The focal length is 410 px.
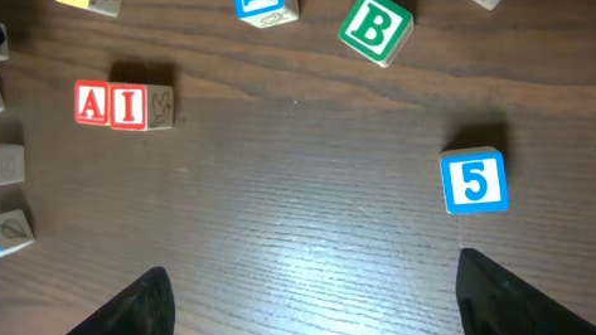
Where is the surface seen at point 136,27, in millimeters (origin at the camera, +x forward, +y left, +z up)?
(291, 117, 102)

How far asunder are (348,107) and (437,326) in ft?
0.478

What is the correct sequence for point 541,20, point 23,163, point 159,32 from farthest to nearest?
1. point 23,163
2. point 159,32
3. point 541,20

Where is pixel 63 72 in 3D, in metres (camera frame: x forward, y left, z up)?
(0.316, 0.184, 0.075)

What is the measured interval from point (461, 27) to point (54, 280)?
365mm

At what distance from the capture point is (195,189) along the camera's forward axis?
0.294m

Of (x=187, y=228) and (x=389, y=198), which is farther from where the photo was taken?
(x=187, y=228)

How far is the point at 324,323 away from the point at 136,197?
16.5 centimetres

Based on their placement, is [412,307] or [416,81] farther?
[412,307]

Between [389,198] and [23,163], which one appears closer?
[389,198]

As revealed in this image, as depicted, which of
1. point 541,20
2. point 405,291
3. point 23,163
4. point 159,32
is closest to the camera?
point 541,20

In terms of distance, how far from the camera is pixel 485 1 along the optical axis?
0.211 metres

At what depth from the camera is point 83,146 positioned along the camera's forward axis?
320 millimetres

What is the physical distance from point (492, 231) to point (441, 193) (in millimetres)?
35

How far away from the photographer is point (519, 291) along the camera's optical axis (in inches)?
2.87

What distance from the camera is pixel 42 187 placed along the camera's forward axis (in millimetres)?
339

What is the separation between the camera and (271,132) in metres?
0.271

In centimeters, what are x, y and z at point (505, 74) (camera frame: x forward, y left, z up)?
(22.4, -11.6, 5.2)

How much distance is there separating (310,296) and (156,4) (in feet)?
0.752

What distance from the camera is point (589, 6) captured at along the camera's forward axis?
20.7cm

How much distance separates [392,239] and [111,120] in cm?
19.9

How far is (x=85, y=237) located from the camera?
33.2cm

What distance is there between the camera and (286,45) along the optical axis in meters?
0.259
